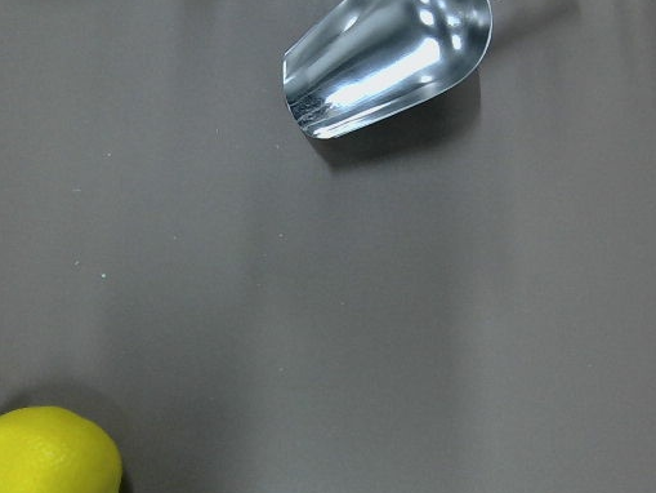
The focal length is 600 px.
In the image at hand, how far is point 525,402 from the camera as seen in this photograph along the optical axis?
0.386 metres

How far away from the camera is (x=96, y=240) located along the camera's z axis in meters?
0.407

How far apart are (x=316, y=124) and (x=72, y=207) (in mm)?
175

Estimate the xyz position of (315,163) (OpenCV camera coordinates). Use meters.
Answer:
(-0.009, -0.058, 0.415)

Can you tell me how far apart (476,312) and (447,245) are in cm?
4.8

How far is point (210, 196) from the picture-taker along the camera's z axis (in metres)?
0.412

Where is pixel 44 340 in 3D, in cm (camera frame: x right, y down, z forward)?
(-18.3, 6.0, 39.6)

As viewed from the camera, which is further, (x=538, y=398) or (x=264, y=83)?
(x=264, y=83)

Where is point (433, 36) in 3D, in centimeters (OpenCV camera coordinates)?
(7.4, -14.6, 40.8)

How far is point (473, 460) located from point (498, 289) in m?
0.110

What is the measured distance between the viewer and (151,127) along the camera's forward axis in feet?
1.381

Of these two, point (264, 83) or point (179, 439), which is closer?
point (179, 439)

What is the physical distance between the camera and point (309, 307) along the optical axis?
39.8 cm

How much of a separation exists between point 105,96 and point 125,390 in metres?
0.204

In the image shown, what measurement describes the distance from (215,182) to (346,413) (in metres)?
0.177

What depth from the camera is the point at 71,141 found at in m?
0.420

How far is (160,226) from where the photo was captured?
0.409m

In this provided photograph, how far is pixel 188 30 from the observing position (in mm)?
434

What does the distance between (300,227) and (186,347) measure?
108 mm

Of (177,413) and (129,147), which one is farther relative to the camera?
(129,147)

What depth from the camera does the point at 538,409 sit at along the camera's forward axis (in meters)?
0.385
